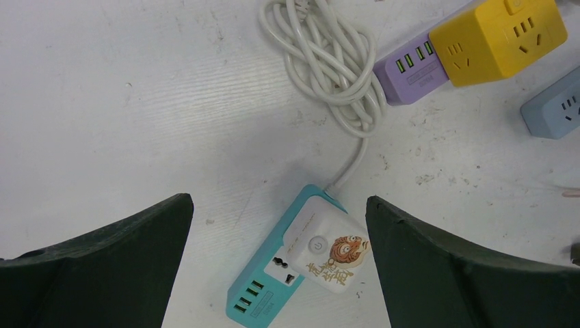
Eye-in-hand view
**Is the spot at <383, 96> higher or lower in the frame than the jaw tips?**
higher

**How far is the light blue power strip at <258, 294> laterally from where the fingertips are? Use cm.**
2.5 centimetres to the left

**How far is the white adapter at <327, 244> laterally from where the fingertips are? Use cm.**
3.5 centimetres to the right

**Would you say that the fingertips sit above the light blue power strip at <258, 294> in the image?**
yes

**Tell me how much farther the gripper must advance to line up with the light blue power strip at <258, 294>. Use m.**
0.008 metres

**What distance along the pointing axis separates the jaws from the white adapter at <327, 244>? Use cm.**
1.8 centimetres

